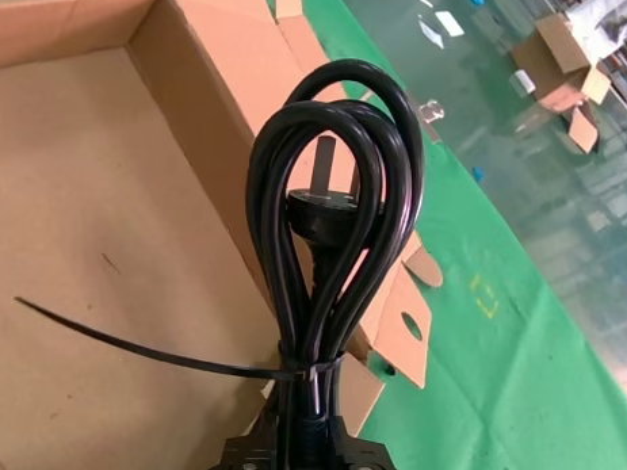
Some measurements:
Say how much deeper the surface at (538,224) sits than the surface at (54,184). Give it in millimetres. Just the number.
2873
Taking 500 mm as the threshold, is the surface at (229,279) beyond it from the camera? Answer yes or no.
No.
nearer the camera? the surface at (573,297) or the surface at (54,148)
surface at (54,148)
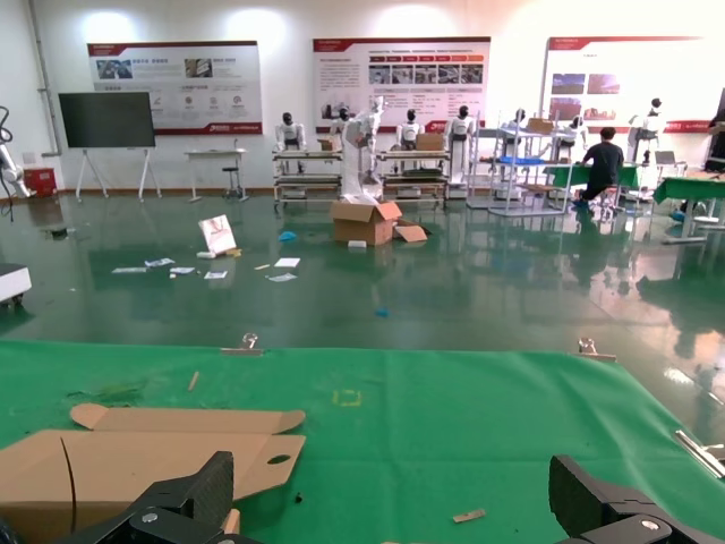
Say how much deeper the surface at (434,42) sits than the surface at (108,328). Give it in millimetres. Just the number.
4170
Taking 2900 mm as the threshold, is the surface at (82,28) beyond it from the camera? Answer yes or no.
Yes.
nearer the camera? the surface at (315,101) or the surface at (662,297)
surface at (662,297)
